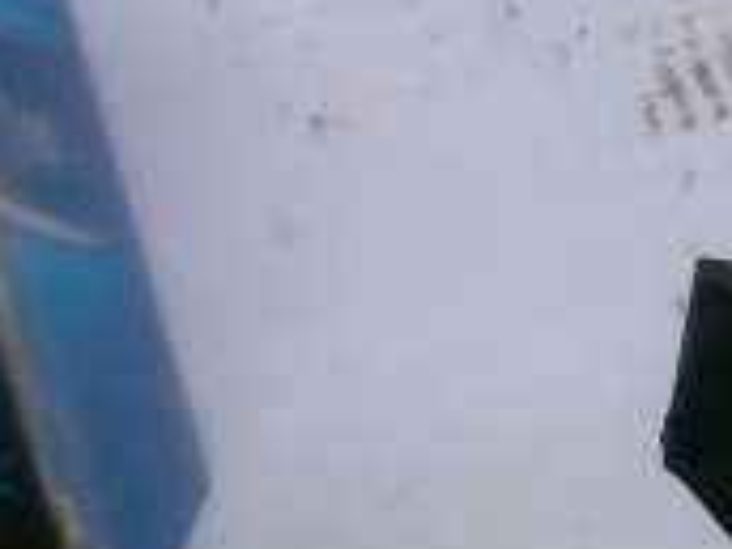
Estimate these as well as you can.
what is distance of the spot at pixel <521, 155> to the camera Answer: around 34.5 centimeters
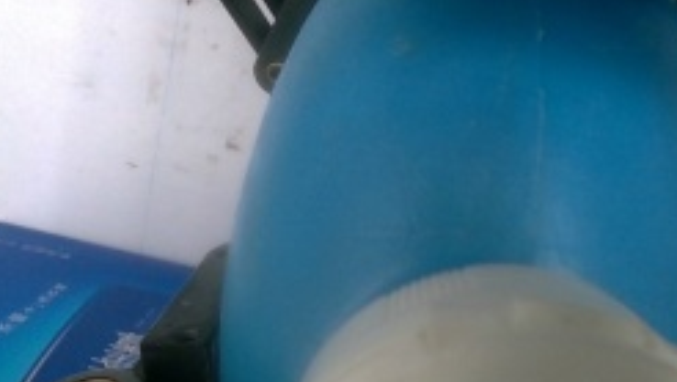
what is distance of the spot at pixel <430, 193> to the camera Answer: around 7.5 centimeters
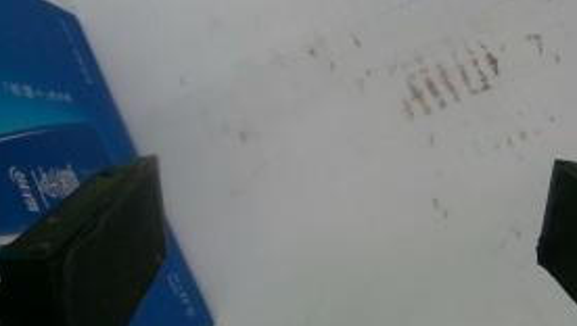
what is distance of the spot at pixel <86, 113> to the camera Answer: around 28.3 centimeters
